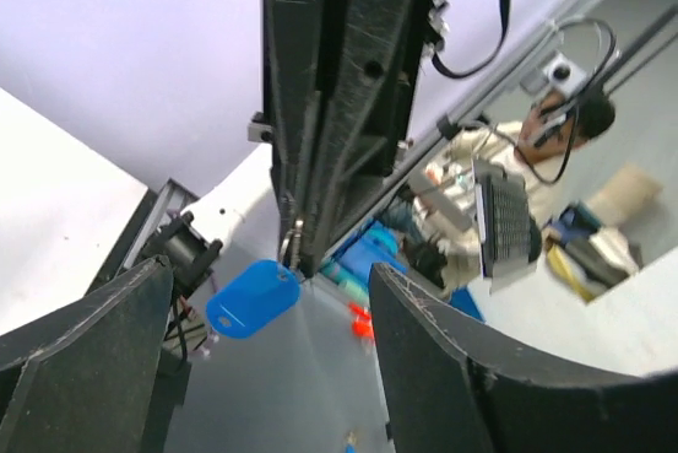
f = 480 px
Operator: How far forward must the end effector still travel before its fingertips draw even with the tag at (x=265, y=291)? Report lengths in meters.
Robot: 0.008 meters
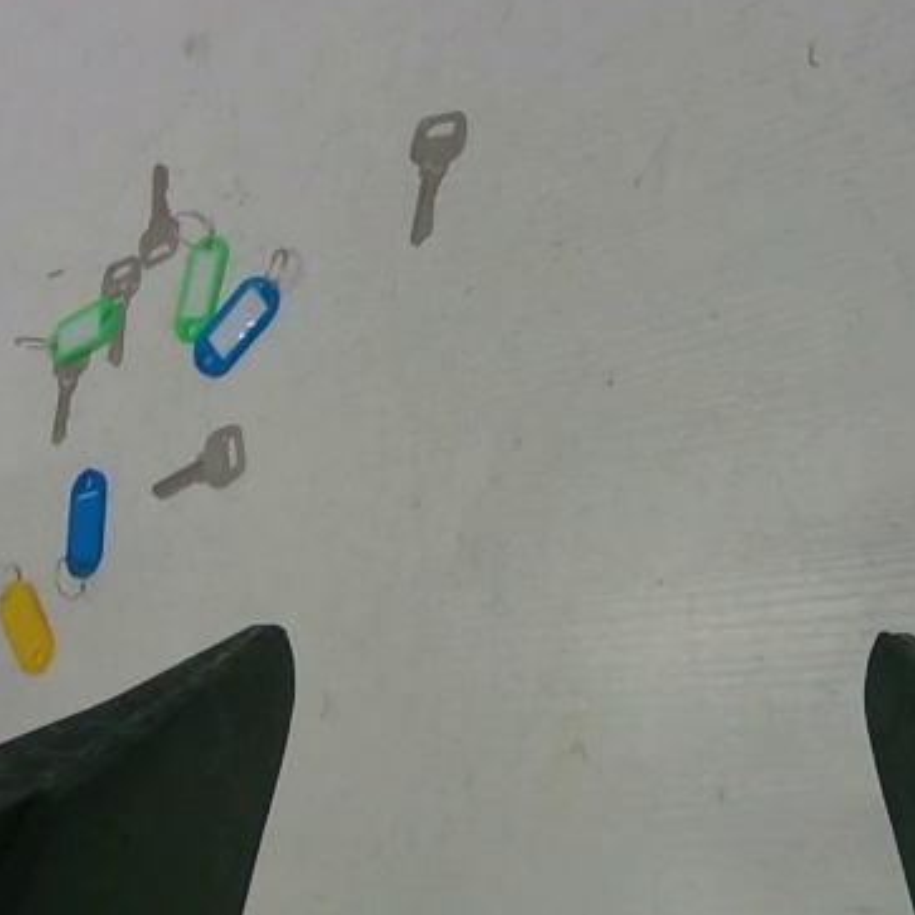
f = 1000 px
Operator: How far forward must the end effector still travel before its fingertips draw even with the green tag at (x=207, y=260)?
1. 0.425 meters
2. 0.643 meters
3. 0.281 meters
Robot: 3.
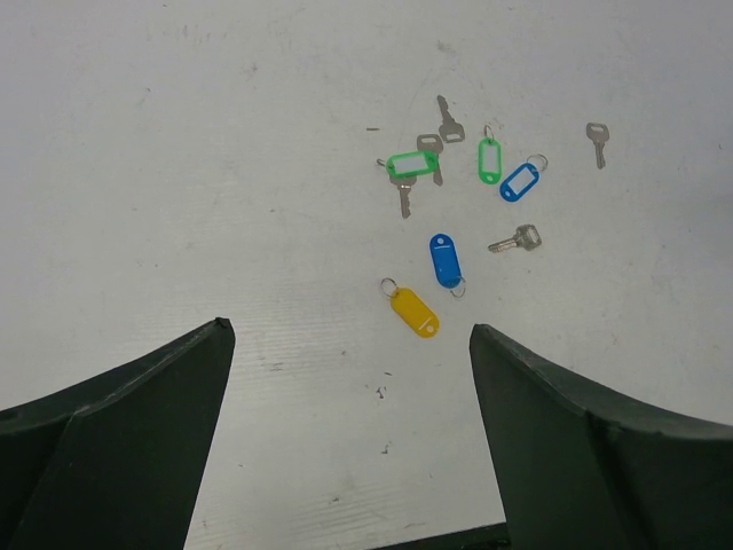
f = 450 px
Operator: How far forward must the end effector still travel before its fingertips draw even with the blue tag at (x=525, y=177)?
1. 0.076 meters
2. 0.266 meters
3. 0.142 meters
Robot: 2.
